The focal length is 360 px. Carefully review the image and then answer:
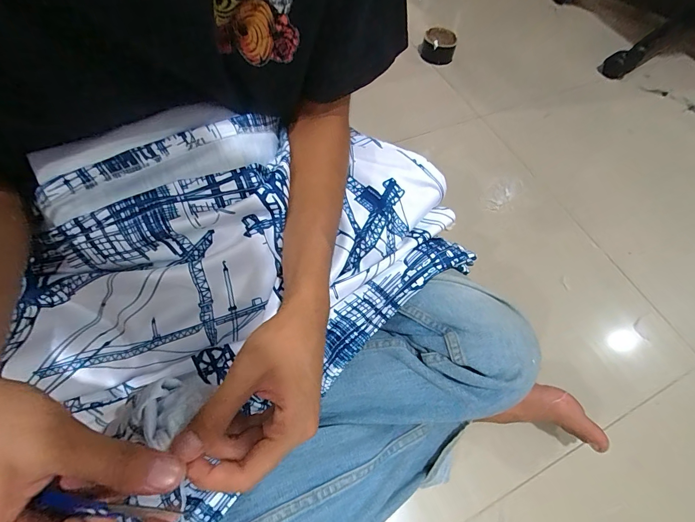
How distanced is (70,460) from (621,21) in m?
1.52

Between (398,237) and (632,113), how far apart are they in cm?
101.6

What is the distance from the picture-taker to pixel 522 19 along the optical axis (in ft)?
4.68

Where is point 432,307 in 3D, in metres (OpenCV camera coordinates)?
(0.093, 0.051, 0.390)

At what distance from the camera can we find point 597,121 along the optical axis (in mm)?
1105

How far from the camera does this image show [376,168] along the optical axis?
0.45 m

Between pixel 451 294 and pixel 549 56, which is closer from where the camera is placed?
pixel 451 294

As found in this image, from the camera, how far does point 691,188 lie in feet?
2.91

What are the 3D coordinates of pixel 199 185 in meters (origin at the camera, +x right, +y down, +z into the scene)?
(-0.132, -0.068, 0.318)

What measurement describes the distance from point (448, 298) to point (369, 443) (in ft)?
0.58

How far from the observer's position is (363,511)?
1.178 feet

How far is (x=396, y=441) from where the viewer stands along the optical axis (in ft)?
1.31

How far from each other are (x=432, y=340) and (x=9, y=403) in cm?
32.7

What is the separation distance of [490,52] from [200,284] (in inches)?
67.15

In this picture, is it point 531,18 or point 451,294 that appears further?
point 531,18

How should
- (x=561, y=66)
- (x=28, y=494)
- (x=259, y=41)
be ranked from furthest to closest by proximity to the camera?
(x=561, y=66) → (x=259, y=41) → (x=28, y=494)

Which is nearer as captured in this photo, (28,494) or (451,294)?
(28,494)

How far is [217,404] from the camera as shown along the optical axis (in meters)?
0.23

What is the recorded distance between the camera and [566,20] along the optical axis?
4.092ft

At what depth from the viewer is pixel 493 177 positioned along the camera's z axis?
0.72 m

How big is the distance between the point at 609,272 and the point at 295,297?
60.4cm

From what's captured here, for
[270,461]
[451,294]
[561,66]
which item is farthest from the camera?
[561,66]

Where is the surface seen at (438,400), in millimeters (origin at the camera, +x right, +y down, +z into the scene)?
(96, 146, 375)
